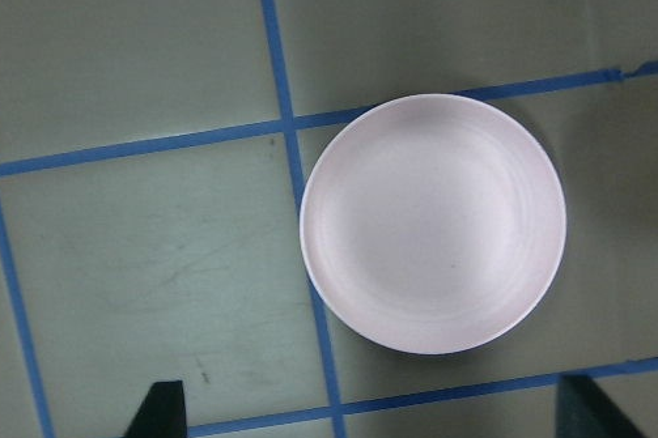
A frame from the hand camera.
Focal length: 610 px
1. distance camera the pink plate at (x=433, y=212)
Its depth is about 48.0 cm.
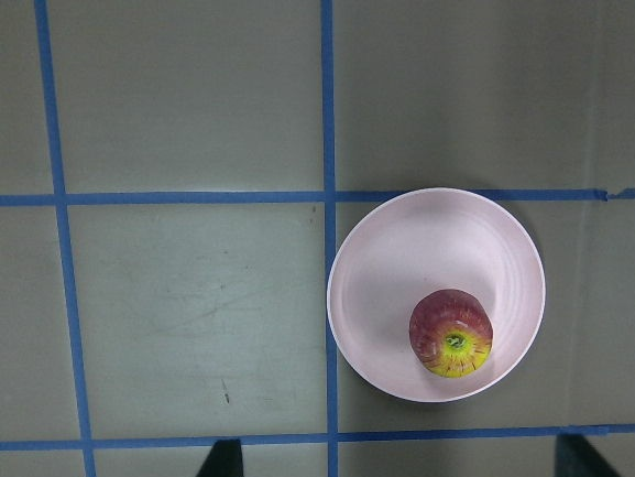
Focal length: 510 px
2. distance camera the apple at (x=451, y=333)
Its depth is about 42.3 cm.
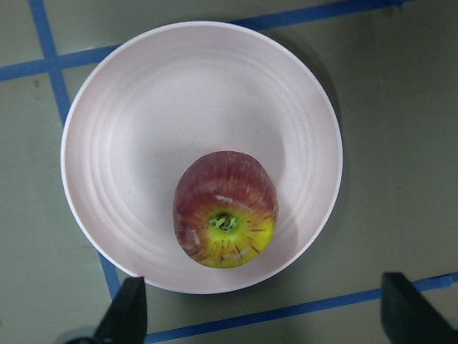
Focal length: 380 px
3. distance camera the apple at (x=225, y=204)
Its depth is about 23.1 cm.
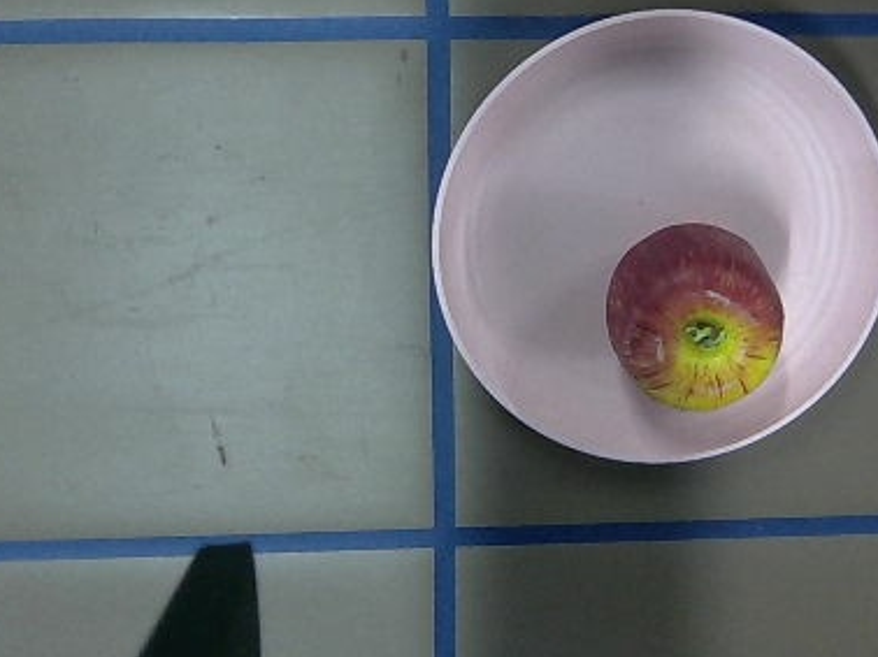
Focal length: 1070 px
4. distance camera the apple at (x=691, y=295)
Its depth is about 42.0 cm.
